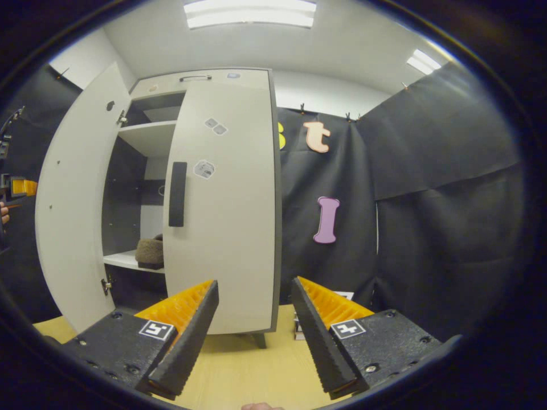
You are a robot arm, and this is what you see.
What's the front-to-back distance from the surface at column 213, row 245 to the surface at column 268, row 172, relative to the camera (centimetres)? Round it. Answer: approximately 6 cm
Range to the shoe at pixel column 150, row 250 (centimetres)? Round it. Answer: approximately 33 cm
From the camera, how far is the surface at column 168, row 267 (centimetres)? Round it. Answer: approximately 33 cm
